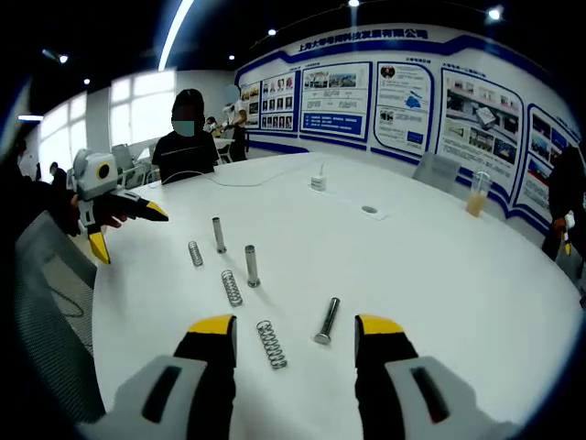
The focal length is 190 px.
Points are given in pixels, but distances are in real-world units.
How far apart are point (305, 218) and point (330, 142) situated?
237.0 cm

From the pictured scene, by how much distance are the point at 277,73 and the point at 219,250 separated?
3590 mm

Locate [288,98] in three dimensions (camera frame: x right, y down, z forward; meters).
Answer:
(-0.122, -2.093, 2.655)

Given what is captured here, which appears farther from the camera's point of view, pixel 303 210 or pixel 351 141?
pixel 351 141

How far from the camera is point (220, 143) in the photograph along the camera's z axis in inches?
75.92

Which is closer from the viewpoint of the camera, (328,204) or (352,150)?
(328,204)

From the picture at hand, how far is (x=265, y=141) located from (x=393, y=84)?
8.540 ft

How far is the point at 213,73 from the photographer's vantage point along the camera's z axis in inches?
128.62

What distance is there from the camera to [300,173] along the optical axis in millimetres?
705

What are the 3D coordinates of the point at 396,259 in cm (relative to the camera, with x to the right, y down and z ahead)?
(16.9, 5.5, 29.0)

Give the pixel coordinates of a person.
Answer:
(185,137)

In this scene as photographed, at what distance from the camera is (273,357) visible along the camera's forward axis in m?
0.15

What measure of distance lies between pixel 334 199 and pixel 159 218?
40.9cm

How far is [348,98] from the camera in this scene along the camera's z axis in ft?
6.37

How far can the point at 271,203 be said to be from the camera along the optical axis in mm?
457

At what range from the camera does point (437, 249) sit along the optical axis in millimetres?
315

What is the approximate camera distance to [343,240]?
13.13 inches

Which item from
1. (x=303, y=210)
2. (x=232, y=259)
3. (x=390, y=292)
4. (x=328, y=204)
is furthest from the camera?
(x=328, y=204)
